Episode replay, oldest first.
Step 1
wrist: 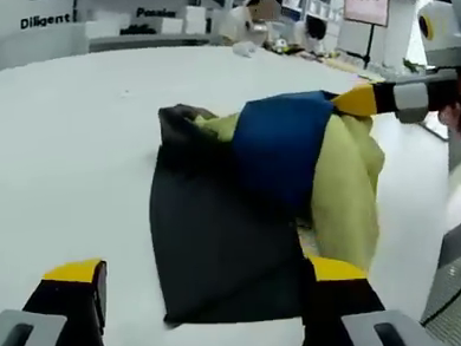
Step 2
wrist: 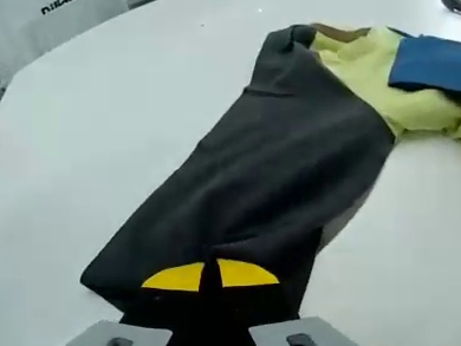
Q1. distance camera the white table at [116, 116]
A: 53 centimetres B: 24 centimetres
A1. B

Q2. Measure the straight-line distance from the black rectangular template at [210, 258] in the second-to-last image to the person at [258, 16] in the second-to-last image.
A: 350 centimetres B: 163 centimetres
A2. B

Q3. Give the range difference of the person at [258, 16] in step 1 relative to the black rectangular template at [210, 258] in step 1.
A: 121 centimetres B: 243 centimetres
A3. A

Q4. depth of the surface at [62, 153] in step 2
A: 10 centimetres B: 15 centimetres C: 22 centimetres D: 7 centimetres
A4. C

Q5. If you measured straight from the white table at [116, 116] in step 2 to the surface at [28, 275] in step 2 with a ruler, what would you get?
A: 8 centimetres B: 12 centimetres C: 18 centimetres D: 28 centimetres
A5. C

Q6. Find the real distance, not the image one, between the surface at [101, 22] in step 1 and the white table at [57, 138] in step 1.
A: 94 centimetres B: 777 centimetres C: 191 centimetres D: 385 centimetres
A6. C

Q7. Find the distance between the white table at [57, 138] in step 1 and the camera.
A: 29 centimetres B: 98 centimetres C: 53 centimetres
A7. A

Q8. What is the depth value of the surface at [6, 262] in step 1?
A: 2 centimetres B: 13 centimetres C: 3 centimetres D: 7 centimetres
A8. B

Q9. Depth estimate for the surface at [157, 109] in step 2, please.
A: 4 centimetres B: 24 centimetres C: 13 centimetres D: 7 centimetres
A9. B

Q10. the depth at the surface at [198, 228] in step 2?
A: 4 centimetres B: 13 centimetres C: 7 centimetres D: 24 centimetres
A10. B

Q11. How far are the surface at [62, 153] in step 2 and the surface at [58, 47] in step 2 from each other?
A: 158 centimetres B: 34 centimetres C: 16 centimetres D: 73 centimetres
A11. D

